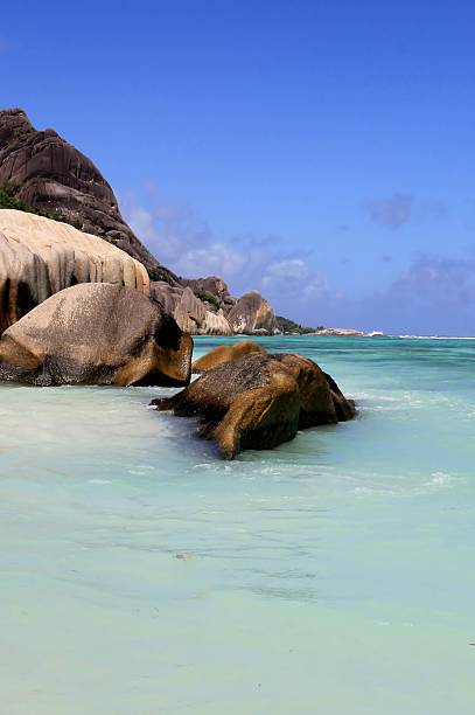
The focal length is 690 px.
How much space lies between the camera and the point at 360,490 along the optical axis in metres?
4.93

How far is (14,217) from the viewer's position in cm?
1512

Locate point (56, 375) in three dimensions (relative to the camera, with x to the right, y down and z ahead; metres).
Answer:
(-2.88, 0.29, 11.01)

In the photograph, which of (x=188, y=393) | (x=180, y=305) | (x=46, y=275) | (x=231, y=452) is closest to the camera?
(x=231, y=452)

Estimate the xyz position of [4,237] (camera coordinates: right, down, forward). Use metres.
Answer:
(-4.52, -2.32, 13.38)

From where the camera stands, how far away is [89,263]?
50.2ft

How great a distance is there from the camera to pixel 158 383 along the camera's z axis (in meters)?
11.4

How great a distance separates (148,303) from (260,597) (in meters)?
8.90

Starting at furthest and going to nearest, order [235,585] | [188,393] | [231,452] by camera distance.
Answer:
1. [188,393]
2. [231,452]
3. [235,585]

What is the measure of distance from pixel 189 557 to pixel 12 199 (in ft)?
225

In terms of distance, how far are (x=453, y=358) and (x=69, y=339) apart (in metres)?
21.5

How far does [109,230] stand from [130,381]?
61761 millimetres

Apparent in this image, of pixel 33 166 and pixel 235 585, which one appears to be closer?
pixel 235 585

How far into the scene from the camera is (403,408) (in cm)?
1016

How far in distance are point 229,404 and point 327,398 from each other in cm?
182

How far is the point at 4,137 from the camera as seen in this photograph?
262ft

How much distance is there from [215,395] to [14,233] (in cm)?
869

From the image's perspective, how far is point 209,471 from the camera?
17.7 ft

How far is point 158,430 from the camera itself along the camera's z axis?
7.05 meters

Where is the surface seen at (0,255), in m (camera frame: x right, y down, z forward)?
(-4.39, -1.89, 12.79)

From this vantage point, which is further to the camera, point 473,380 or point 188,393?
point 473,380

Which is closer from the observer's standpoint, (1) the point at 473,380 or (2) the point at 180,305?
(1) the point at 473,380

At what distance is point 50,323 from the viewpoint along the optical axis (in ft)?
36.3
